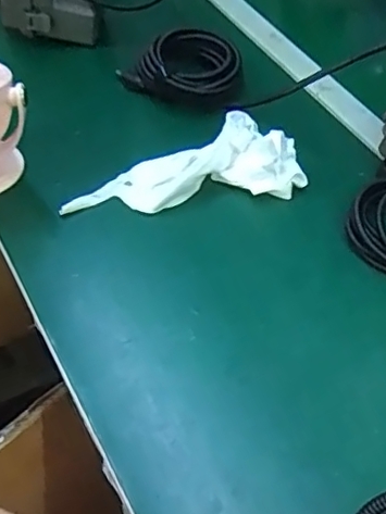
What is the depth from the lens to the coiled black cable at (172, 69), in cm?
69.7
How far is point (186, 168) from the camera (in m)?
0.579
